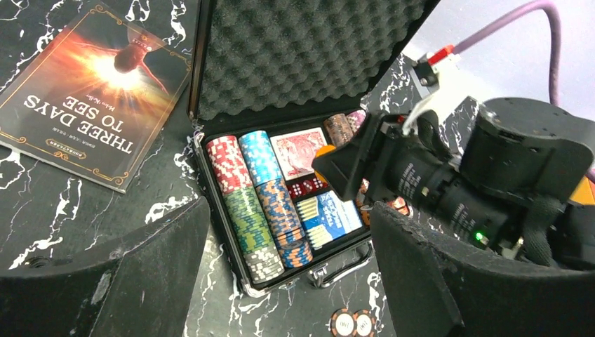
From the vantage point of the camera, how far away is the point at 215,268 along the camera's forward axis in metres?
0.363

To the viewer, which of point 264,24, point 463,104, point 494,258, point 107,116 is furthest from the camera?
point 463,104

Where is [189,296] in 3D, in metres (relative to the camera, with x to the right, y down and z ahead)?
(-0.042, 0.051, 0.124)

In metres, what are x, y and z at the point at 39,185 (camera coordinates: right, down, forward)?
(-0.262, 0.015, 0.311)

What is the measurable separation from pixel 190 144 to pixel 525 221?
1.170 ft

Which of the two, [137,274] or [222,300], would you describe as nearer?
[137,274]

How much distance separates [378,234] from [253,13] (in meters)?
0.234

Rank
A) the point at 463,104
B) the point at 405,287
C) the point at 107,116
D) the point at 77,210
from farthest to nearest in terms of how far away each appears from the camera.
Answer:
the point at 463,104 > the point at 107,116 > the point at 77,210 > the point at 405,287

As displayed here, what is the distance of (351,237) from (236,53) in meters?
0.281

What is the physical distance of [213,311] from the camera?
0.348 meters

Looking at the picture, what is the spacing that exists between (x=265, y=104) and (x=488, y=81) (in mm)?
615

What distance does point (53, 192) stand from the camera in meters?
0.315

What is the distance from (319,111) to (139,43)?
0.862 ft

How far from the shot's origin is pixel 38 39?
35.2cm

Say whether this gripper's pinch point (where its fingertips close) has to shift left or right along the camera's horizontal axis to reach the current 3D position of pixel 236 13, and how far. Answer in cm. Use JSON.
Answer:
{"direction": "left", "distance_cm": 4.7}

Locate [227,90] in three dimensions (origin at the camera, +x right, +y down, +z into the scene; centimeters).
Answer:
(-7.6, -9.5, 35.6)

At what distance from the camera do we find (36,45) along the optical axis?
34.9 cm

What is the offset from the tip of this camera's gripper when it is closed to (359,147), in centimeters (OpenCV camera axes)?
(7.0, -4.2, 15.3)

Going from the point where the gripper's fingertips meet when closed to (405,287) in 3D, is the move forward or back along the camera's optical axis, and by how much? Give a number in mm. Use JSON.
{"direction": "back", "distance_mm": 46}

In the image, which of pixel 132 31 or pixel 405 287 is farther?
pixel 132 31

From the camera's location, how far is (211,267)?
36.1 centimetres

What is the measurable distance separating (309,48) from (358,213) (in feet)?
0.790

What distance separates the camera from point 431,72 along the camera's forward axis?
25.9 cm

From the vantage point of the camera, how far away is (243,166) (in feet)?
1.224

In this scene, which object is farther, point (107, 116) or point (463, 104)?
point (463, 104)

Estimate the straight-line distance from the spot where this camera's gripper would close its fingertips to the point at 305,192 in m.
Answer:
0.271

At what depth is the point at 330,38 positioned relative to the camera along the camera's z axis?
14.09 inches
